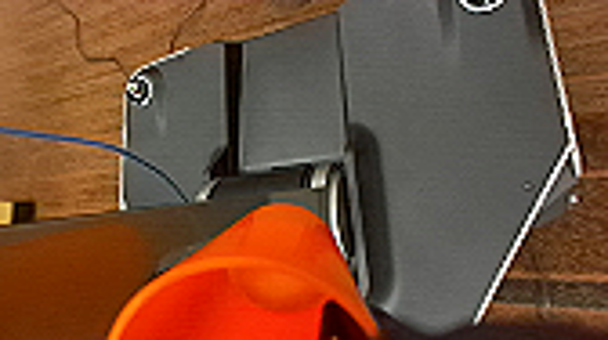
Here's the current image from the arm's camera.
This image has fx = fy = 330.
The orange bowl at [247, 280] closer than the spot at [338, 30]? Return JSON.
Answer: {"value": true}
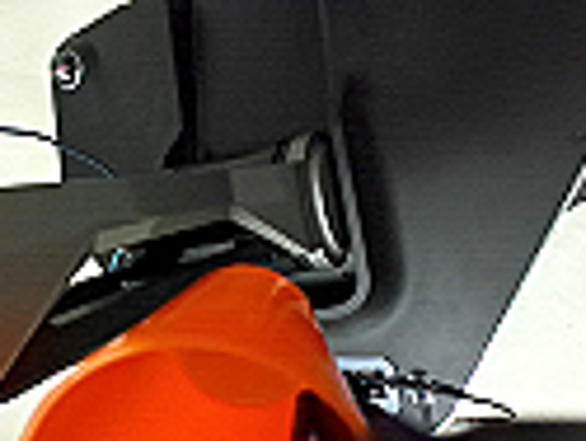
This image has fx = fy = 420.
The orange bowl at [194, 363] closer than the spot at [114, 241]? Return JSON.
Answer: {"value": true}
